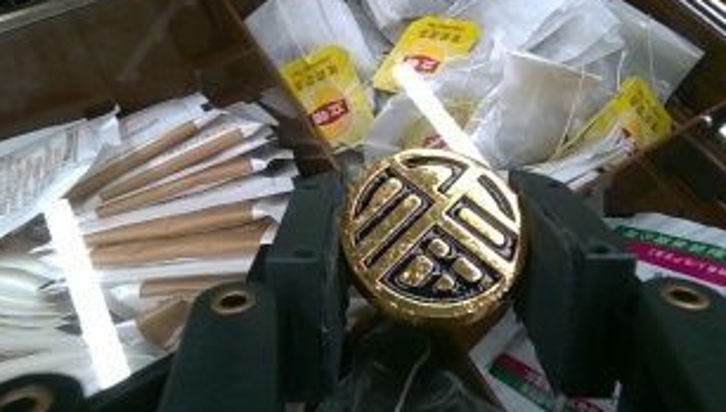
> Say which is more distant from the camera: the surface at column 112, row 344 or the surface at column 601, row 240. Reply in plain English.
The surface at column 112, row 344 lies farther out.
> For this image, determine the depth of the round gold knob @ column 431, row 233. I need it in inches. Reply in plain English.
Roughly 4 inches from the viewpoint.
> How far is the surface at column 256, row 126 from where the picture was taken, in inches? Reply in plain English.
Around 6 inches.
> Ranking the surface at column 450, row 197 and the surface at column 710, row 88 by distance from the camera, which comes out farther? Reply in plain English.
The surface at column 710, row 88 is farther.
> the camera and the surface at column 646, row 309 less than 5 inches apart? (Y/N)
Y
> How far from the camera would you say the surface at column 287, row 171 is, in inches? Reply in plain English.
6 inches, roughly.
